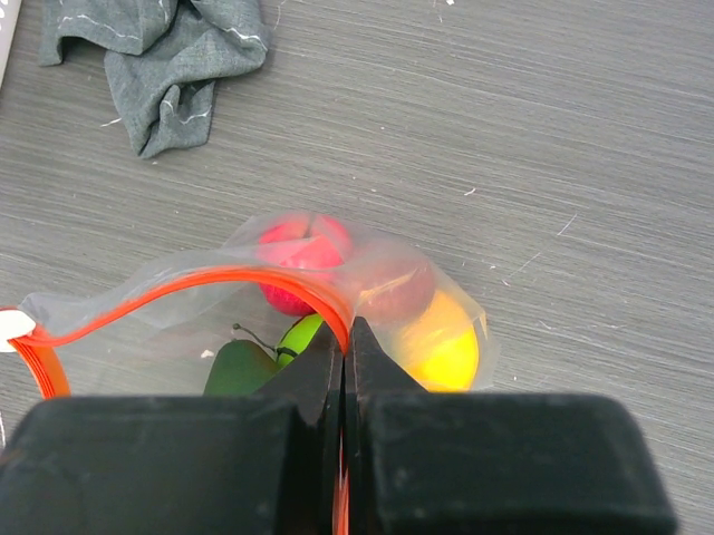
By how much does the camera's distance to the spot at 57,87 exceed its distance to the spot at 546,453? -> 15.3 inches
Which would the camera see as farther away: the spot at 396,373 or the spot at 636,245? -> the spot at 636,245
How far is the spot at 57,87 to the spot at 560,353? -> 20.7 inches
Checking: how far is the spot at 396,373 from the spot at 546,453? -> 2.5 inches
